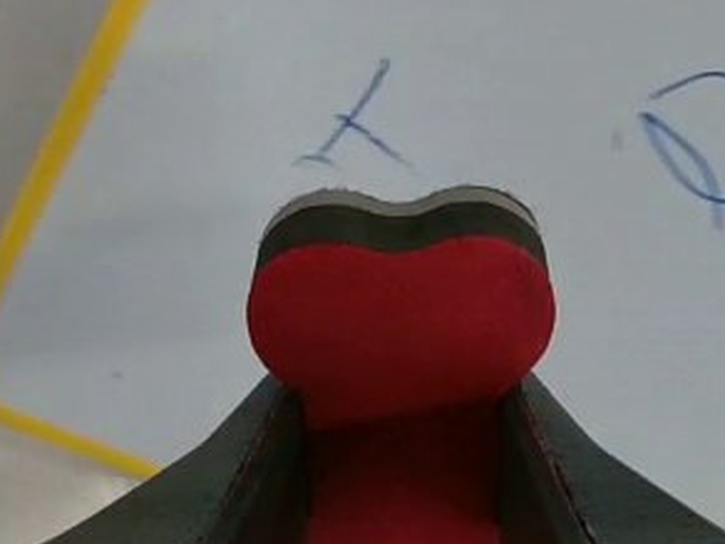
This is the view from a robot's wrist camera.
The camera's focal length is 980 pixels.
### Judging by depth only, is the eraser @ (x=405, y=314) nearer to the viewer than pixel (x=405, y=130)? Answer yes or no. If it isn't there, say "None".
yes

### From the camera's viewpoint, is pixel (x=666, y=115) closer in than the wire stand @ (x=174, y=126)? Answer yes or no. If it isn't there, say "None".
None

